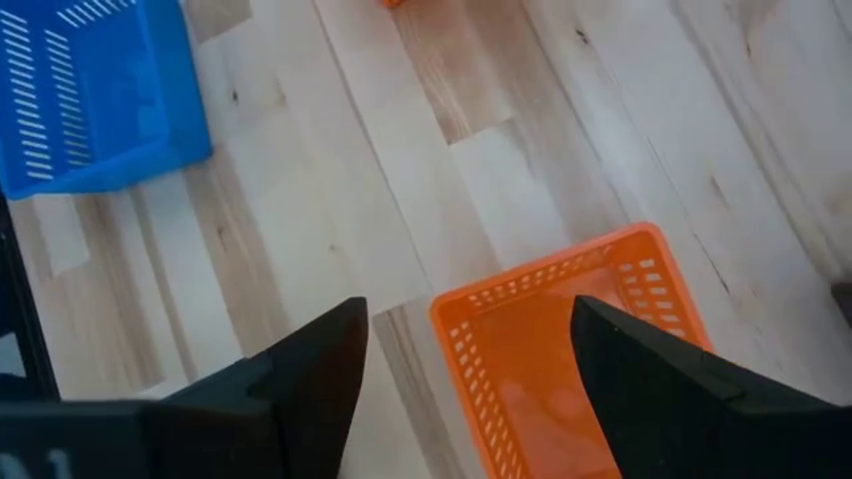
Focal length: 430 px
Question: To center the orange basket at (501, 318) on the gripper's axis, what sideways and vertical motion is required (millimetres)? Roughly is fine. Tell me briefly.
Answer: About 30 mm to the right and 74 mm down.

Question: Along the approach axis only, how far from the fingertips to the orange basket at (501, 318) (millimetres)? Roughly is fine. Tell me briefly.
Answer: 126 mm in the pointing direction.

